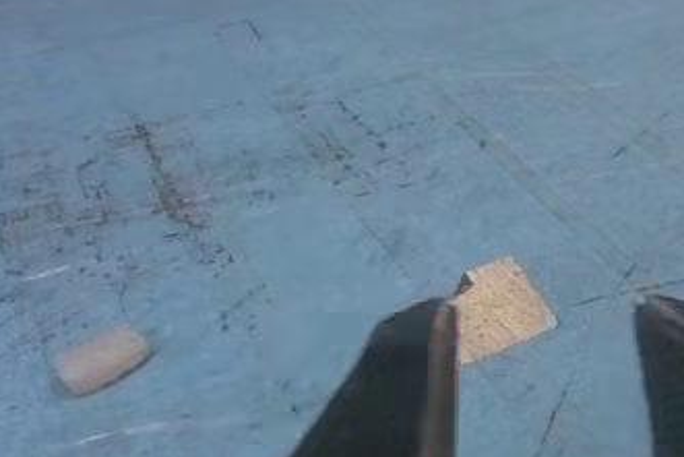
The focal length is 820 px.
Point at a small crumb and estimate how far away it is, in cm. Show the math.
Pixel: (100, 358)
Edge pixels: (59, 381), (147, 337)
Size in pixels = sqrt((147 - 59)^2 + (381 - 337)^2) = 98 px
True size ≈ 1.9 cm
Distance from the camera = focal length * true size / size in pixels = 820 * 1.9 / 98 = 15.9 cm
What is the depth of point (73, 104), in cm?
24.2
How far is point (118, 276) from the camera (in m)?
0.18
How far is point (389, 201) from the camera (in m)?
0.20
